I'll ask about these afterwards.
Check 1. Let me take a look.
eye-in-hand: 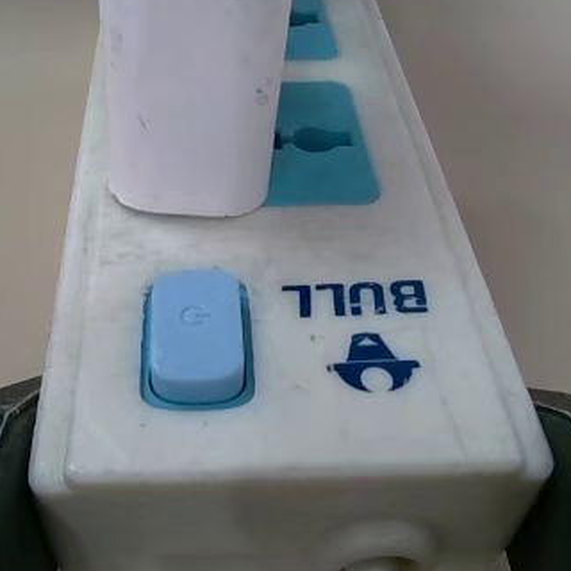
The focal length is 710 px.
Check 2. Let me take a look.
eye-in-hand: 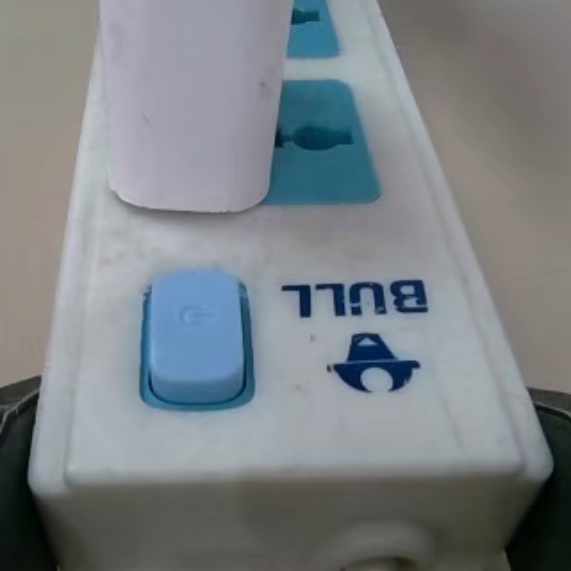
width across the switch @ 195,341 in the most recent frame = 1.3 centimeters.
